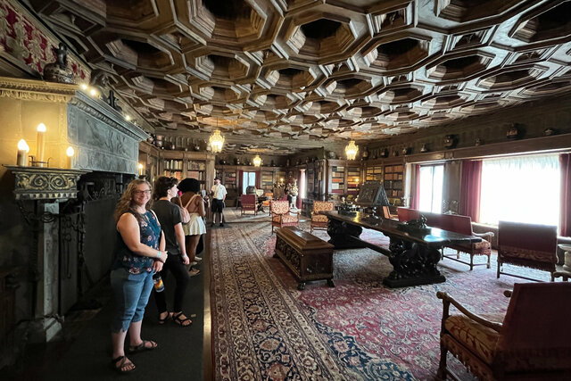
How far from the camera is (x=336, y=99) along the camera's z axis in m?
5.12

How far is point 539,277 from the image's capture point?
3.95 metres

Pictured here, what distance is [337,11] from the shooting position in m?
2.46

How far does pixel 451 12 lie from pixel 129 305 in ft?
13.0

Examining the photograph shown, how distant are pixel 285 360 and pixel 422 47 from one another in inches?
154

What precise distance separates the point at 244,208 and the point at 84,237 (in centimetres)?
728

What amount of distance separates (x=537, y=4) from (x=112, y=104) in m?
4.82

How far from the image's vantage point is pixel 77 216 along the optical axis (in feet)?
8.40

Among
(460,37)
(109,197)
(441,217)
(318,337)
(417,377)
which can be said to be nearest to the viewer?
(417,377)

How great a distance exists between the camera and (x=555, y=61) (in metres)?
3.34

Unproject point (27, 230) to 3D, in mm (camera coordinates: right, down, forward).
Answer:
(-2142, 333, 1998)

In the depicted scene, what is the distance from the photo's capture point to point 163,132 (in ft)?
26.8

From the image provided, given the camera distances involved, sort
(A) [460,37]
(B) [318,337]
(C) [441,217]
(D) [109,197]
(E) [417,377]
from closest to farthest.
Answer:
(E) [417,377], (B) [318,337], (A) [460,37], (D) [109,197], (C) [441,217]

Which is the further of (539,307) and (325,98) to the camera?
(325,98)

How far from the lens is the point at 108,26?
8.60ft

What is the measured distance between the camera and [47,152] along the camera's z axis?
81.2 inches

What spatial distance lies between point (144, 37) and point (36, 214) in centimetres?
223

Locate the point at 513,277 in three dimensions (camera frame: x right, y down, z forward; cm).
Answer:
(369, 140, 390)

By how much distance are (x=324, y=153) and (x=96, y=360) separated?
364 inches

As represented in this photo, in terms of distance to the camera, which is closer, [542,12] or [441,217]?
[542,12]

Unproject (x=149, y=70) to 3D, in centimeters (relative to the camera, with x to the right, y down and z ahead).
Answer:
(-212, -188, 375)

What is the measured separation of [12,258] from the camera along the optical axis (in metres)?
1.95
